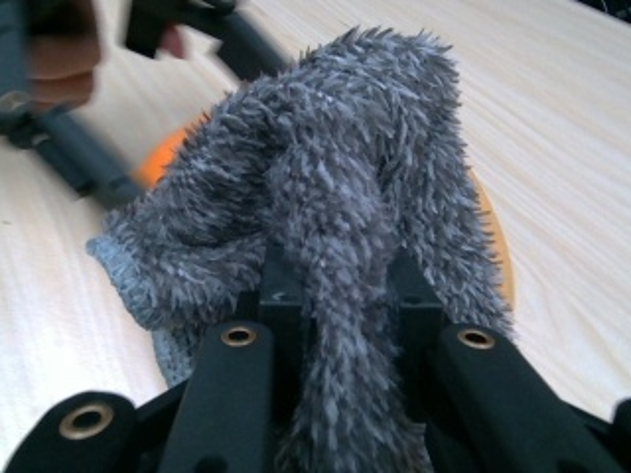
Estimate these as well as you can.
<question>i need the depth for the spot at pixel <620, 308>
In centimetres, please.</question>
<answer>22.8 cm from the camera.</answer>
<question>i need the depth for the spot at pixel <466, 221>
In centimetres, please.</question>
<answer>10.0 cm from the camera.</answer>
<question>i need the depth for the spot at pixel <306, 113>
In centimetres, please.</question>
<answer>8.6 cm from the camera.</answer>
